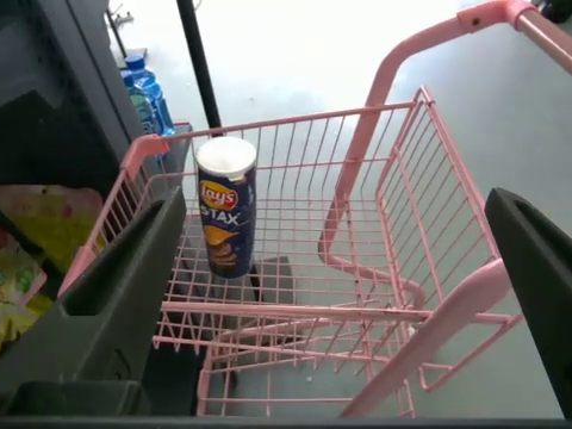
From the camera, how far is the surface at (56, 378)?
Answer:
around 0.06 m
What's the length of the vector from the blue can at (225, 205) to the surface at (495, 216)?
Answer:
around 0.31 m
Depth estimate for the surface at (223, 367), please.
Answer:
around 0.87 m
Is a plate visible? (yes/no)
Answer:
no
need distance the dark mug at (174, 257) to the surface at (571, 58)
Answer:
I don't see the dark mug anywhere in the frame.
